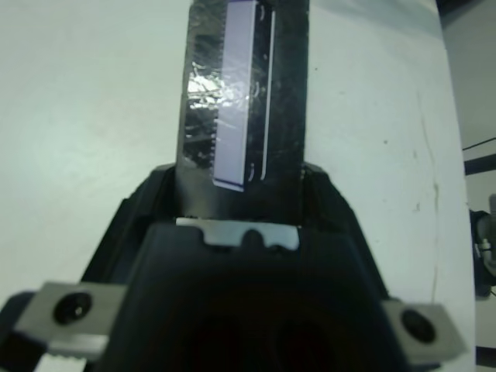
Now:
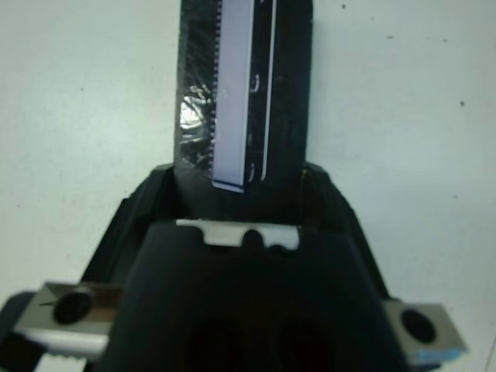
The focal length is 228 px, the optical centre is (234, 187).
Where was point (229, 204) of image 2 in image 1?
moved
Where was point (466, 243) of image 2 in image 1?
[392, 231]
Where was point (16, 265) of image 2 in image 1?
[44, 147]
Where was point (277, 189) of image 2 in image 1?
moved
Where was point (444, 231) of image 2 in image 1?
[376, 216]
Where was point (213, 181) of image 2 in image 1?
moved
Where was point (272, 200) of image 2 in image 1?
moved
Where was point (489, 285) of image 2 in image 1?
[414, 270]
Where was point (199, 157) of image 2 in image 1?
moved
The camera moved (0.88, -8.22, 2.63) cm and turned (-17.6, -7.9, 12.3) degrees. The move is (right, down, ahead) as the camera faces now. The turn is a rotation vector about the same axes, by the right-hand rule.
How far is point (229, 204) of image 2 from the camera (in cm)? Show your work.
Match in image 1: it moved, so can't triangulate
Depth ≈ 10.6 cm
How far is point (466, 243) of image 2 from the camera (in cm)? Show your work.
Match in image 1: (392, 231)
Lens distortion: too large to triangulate
Depth ≈ 13.4 cm
